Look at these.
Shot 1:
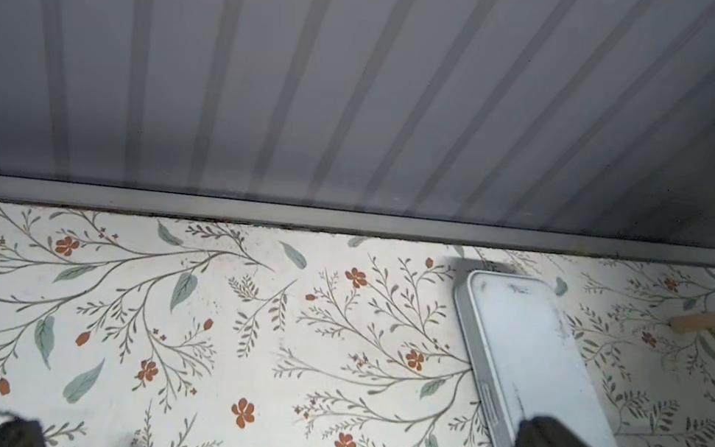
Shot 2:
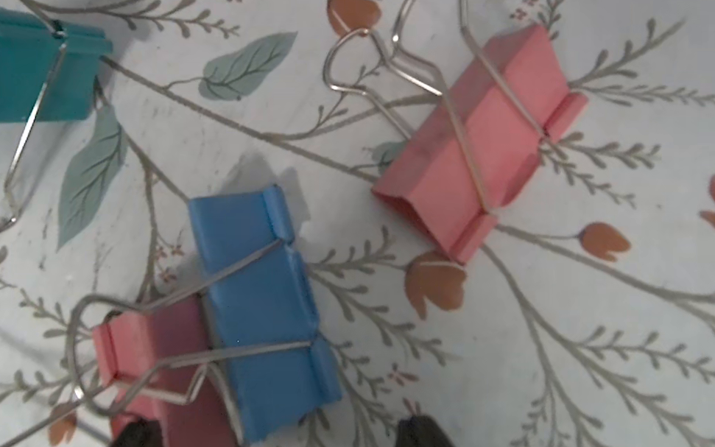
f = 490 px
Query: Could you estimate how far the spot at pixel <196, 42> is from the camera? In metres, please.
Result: 0.137
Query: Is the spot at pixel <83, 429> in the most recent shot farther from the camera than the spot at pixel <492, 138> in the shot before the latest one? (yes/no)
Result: No
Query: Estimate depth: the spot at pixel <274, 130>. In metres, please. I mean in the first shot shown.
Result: 0.403
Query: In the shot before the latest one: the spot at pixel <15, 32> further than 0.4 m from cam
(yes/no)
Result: No
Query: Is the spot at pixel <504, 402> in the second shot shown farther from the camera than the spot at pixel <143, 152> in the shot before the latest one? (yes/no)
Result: No
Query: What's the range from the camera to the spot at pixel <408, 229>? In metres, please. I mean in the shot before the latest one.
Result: 0.518
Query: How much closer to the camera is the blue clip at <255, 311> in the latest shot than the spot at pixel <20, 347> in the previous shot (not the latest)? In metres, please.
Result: 0.189
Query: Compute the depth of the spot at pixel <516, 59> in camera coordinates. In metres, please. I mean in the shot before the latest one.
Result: 0.394
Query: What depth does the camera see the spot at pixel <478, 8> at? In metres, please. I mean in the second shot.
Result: 0.141
